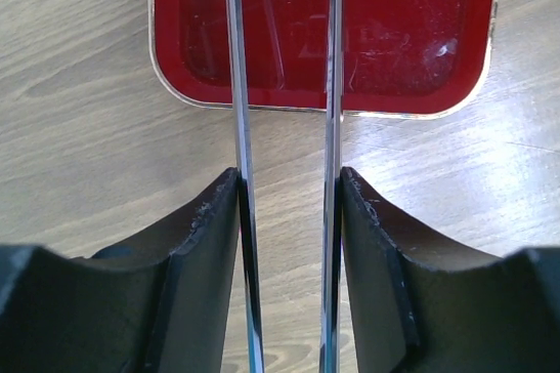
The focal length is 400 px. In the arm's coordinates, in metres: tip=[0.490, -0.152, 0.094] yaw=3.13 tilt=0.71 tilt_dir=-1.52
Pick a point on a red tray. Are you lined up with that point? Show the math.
Red tray: at (415, 35)
Where the gripper would land, going straight down: (299, 137)
Gap right in the picture: about 0.061 m
Gap up in the picture: about 0.055 m
Picture right, in the arm's axes = (cos(yaw), sin(yaw)) = (cos(3.13), sin(3.13)) = (-1.000, 0.012)
Picture up, in the arm's axes = (-sin(yaw), cos(yaw)) = (-0.012, -1.000)
Move = gap right * picture right + gap up * picture up = 0.061 * (-1.000, 0.012) + 0.055 * (-0.012, -1.000) = (-0.062, -0.054) m
New position = tip + move = (0.490, -0.152) + (-0.062, -0.054) = (0.428, -0.206) m
Distance to move = sqrt((-0.062)^2 + (-0.054)^2) = 0.082 m
Lined up (within 0.02 m)? 0.082 >= 0.02, so no
